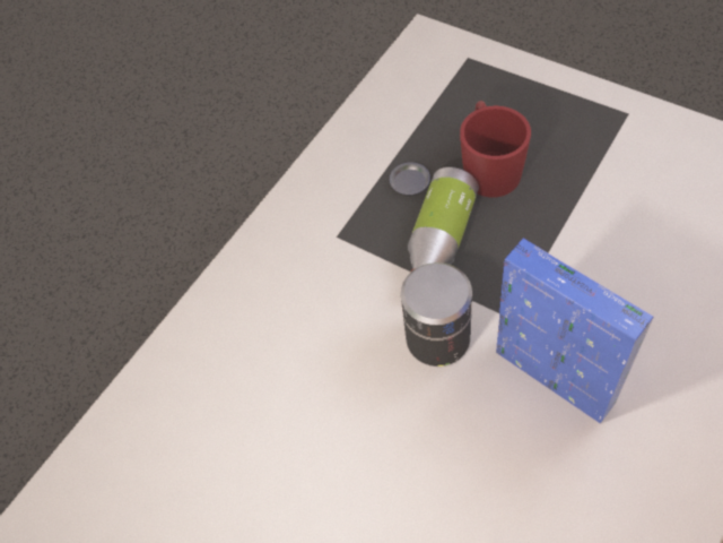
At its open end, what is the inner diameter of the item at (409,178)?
About 1.9 in
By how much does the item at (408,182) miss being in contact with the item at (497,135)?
About 1.7 in
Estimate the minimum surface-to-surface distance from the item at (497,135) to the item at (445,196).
About 0.3 in
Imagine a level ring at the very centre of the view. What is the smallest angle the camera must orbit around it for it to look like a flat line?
About 58 deg
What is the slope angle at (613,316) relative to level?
About 0 deg
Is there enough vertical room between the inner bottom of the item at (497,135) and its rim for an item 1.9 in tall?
Yes
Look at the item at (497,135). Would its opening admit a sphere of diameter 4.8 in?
No
